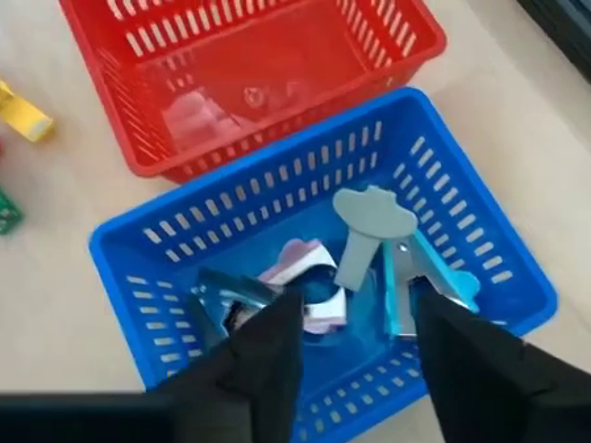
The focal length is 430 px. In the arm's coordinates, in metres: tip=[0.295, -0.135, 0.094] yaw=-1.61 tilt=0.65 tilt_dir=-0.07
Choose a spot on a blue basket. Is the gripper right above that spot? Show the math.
Blue basket: at (503, 270)
Where the gripper would land: (338, 333)
Error right in the image ≈ 0.069 m
Error up in the image ≈ 0.025 m
Image right, in the arm's axes = (cos(yaw), sin(yaw)) = (cos(-1.61), sin(-1.61)) = (-0.039, -0.999)
Image up, in the arm's axes = (-sin(yaw), cos(yaw)) = (0.999, -0.039)
Move = error right × image right + error up × image up = 0.069 × (-0.039, -0.999) + 0.025 × (0.999, -0.039) = (0.022, -0.070) m
Goal = tip + move = (0.295, -0.135) + (0.022, -0.070) = (0.317, -0.205) m
Distance to move = √(0.022² + (-0.070)²) = 0.073 m
Lined up (within 0.02 m)? 0.073 ≥ 0.02, so no
